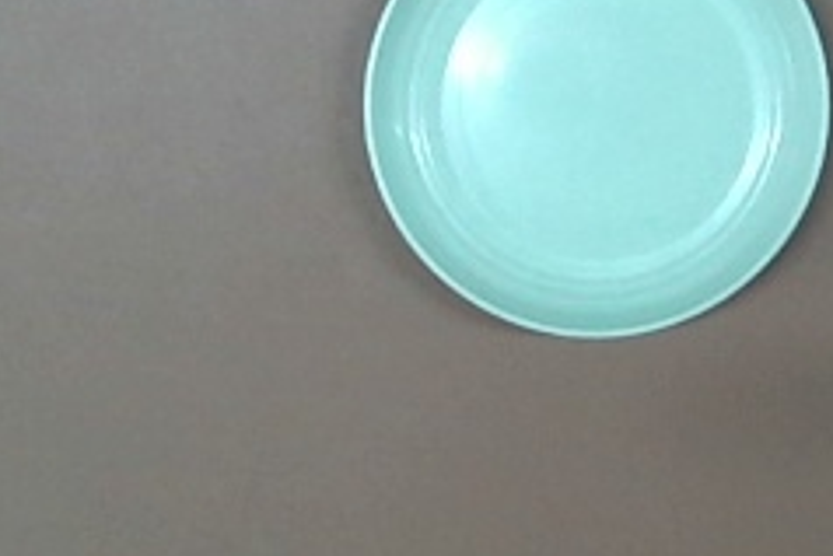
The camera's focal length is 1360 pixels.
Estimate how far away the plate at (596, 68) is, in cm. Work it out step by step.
Actual span ≈ 20.0 cm
Edge pixels: (365, 106), (827, 106)
Span in the image = 827 - 365 = 462 px
Distance = focal length · actual span / span in the image = 1360 · 20.0 / 462 = 58.9 cm
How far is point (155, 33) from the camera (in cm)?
61.4
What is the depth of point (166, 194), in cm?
61.9
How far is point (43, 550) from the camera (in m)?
0.633
